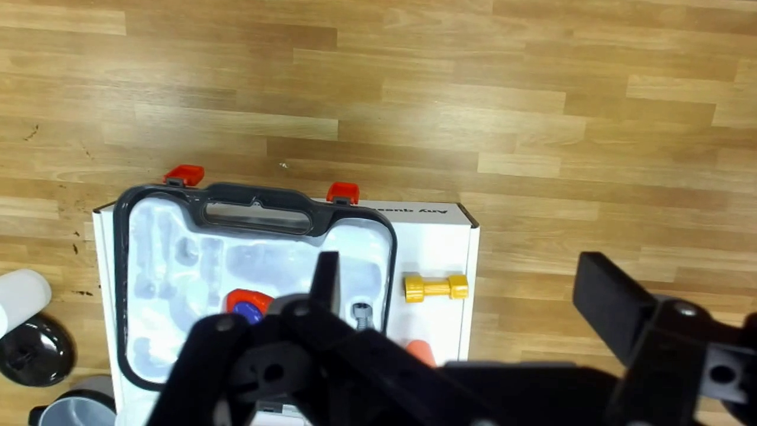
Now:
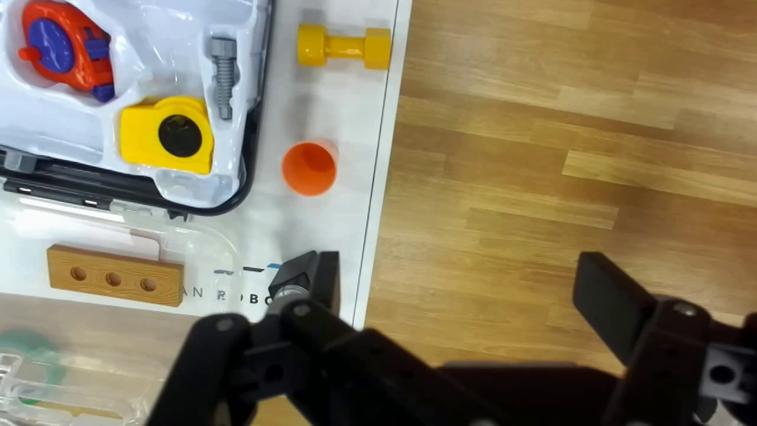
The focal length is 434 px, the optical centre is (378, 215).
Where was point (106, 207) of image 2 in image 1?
[280, 411]
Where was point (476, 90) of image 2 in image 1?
[518, 267]
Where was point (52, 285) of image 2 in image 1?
out of view
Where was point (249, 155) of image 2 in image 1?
hidden
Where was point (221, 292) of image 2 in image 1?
out of view
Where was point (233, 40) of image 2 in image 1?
[368, 306]
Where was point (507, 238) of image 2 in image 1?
hidden
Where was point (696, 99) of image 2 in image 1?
[688, 258]
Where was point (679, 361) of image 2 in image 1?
on the gripper
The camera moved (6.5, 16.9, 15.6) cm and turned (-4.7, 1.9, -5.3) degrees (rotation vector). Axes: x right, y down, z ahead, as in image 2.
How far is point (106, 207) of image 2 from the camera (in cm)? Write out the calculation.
Match in image 1: (280, 411)
Lens distortion: small
With the camera's turn undone = (280, 411) rotated by (4.7, -1.9, 5.3) degrees = (252, 361)
Shift in y = 361 - 207 = 154 px
Pixels from centre = 361 - 215 = 146 px
Depth = (focal length * move down - pixels from centre * move ahead) / shift = (434 * 16.9 - 146 * 15.6) / 154 = (7334.6 - 2277.6) / 154 = 5057 / 154 = 32.8 cm
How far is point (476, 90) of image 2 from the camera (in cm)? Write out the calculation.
Match in image 1: (518, 267)
Lens distortion: small
With the camera's turn undone = (518, 267) rotated by (4.7, -1.9, 5.3) degrees = (498, 243)
Shift in y = 243 - 90 = 153 px
Pixels from centre = 243 - 215 = 28 px
Depth = (focal length * move down - pixels from centre * move ahead) / shift = (434 * 16.9 - 28 * 15.6) / 153 = (7334.6 - 436.8) / 153 = 6897.8 / 153 = 45.1 cm
